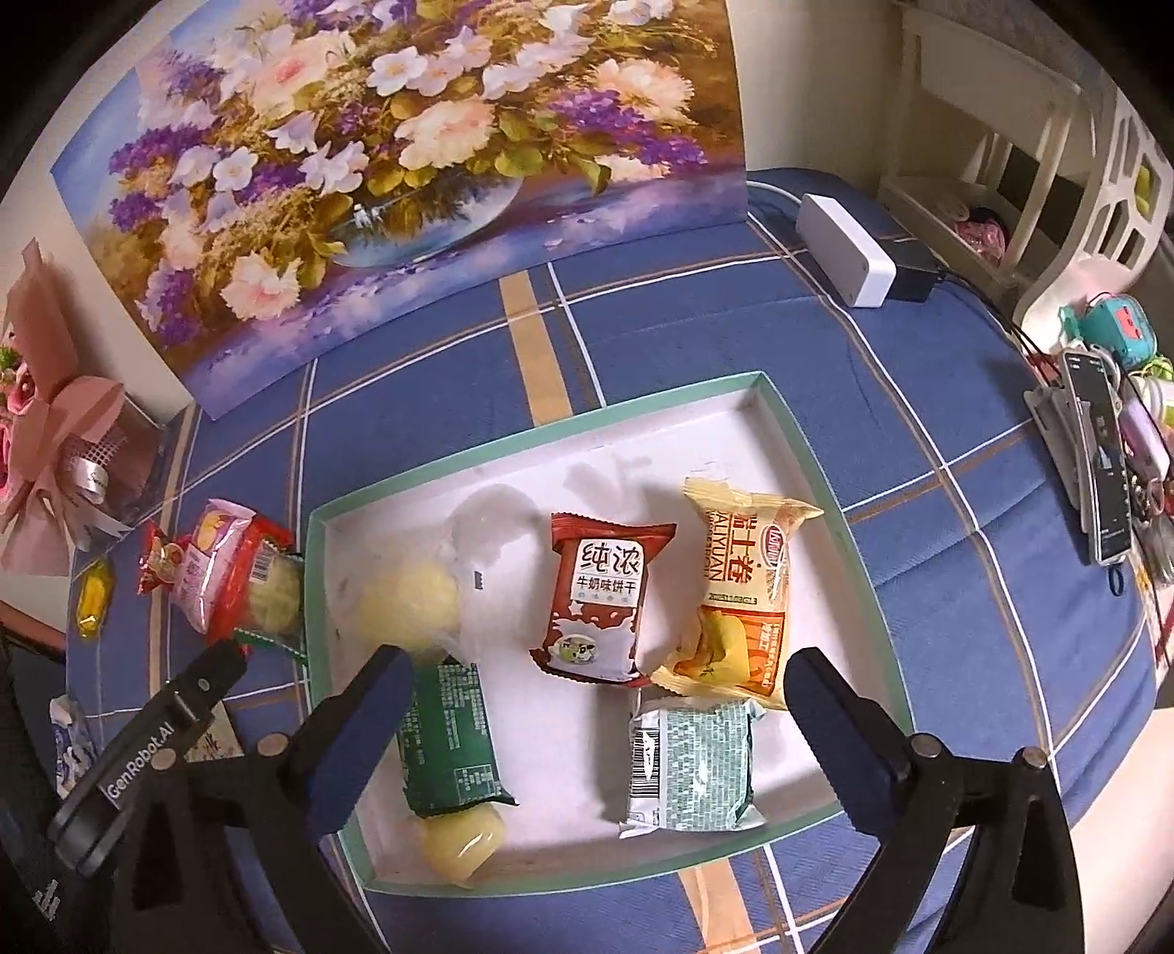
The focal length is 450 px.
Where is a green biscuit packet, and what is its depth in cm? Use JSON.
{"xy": [446, 746], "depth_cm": 17.8}
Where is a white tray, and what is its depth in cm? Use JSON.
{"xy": [617, 461], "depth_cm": 25.7}
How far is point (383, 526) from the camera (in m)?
0.26
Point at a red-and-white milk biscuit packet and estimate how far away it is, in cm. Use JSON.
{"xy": [601, 584], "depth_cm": 20.6}
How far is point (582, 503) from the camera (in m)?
0.25
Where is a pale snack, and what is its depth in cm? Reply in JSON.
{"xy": [462, 839], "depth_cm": 16.1}
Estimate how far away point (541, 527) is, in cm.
24.9
